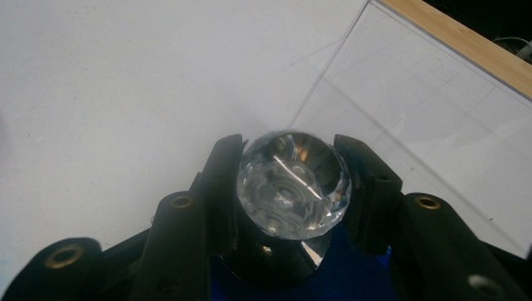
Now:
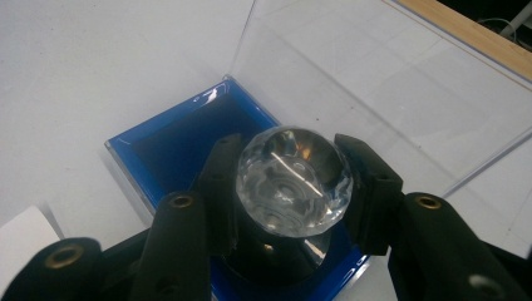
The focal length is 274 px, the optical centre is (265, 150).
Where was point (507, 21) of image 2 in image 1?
[526, 41]
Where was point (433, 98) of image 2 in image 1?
[495, 157]
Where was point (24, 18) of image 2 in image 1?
[57, 55]
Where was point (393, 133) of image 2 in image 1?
[457, 200]
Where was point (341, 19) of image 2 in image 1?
[389, 60]
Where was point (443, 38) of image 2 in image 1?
[497, 83]
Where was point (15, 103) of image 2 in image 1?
[48, 158]
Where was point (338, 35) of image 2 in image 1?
[387, 79]
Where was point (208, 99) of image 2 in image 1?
hidden
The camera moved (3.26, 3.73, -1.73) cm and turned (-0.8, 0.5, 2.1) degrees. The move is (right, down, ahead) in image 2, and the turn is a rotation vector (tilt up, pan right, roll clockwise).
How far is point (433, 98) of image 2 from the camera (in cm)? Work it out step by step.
In image 1: (495, 157)
Lens distortion: small
Without the rotation = (495, 157) rotated by (0.8, -0.5, -2.1) degrees = (491, 145)
Disparity in x = 491 − 433 = 58 px
Pixels from centre = 491 − 265 = 226 px
Depth = (focal length × move right − pixels from centre × move ahead) / disparity = (274 × 3.26 − 226 × (-1.73)) / 58 = (893.24 − (-390.98)) / 58 = 1284.22 / 58 = 22.1 cm
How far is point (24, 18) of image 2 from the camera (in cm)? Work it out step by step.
In image 1: (57, 55)
Lens distortion: small
Without the rotation = (57, 55) rotated by (0.8, -0.5, -2.1) degrees = (49, 58)
Disparity in y = 58 − 18 = 40 px
Pixels from centre = 58 − 150 = -92 px
Depth = (focal length × move down − pixels from centre × move ahead) / disparity = (274 × 3.73 − (-92) × (-1.73)) / 40 = (1022.02 − 159.16) / 40 = 862.86 / 40 = 21.6 cm
